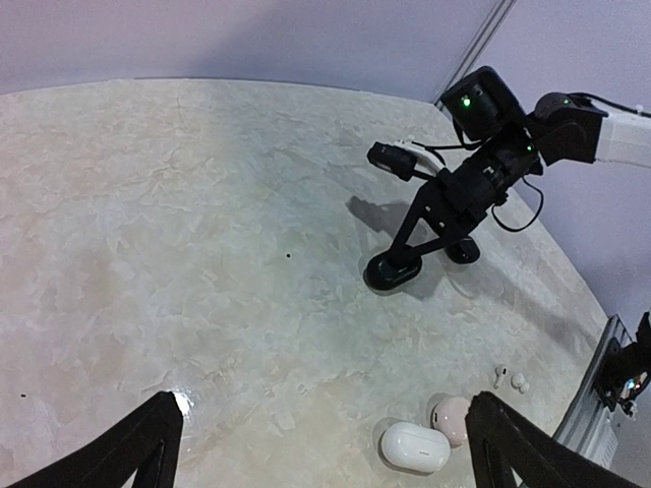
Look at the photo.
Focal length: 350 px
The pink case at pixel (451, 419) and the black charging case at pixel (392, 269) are 16.3 cm apart.
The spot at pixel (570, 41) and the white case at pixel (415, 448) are 87.1 cm apart.
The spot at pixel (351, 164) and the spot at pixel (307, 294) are 24.1 cm apart.
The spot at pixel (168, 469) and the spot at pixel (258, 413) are 17.4 cm apart.
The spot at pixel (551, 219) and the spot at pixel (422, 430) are 68.2 cm apart.
